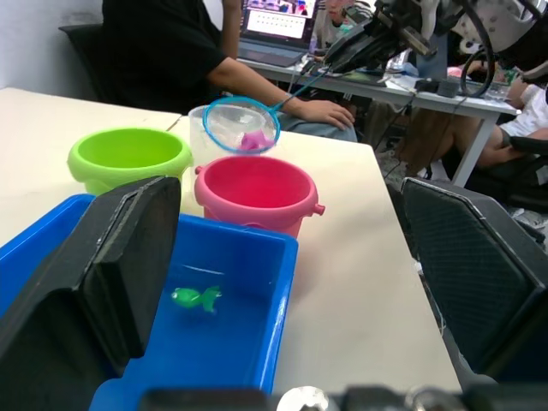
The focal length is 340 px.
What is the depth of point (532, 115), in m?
1.28
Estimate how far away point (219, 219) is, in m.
0.29
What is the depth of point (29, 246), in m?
0.24
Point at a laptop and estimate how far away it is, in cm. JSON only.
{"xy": [276, 27], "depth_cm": 134.9}
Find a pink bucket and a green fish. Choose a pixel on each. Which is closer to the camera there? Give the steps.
Pink bucket: pixel (267, 193), depth ≈ 36.9 cm
Green fish: pixel (187, 297), depth ≈ 26.8 cm
Depths: 26.8 < 36.9
Answer: green fish
